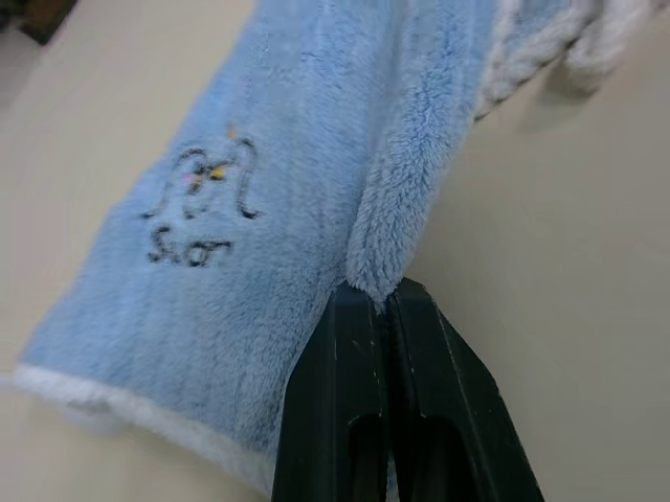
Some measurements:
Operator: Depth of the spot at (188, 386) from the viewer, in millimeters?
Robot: approx. 111 mm
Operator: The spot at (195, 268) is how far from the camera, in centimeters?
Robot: approx. 13.1 cm
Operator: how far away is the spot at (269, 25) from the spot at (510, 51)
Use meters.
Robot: approx. 0.099 m
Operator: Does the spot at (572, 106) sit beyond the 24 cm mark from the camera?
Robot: no
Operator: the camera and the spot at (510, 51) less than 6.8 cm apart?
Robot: no
